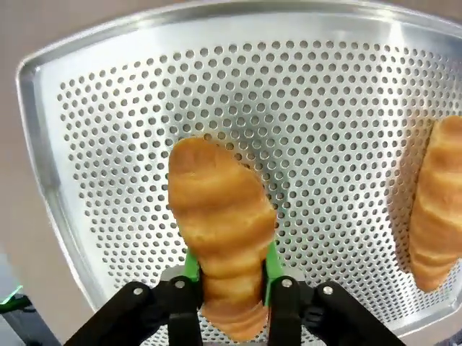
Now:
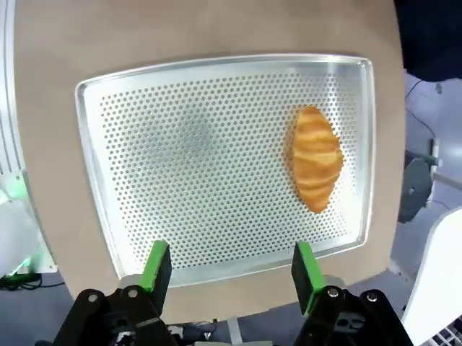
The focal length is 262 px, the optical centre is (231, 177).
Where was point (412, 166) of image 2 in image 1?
out of view
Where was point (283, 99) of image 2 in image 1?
[410, 96]
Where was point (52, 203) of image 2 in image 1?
[17, 247]
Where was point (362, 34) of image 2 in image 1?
out of view
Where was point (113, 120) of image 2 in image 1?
[81, 125]
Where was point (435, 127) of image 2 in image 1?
out of view
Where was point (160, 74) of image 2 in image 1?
[167, 31]
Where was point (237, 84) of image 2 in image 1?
[329, 57]
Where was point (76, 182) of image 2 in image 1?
[40, 224]
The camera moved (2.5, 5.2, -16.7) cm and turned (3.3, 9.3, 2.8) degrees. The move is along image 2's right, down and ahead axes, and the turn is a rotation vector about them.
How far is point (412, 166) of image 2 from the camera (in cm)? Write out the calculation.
Match in image 1: out of view, so can't triangulate
Estimated depth ≈ 94.6 cm
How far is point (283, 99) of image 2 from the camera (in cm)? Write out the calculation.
Match in image 1: (410, 96)
Lens distortion: too large to triangulate
Estimated depth ≈ 32.7 cm
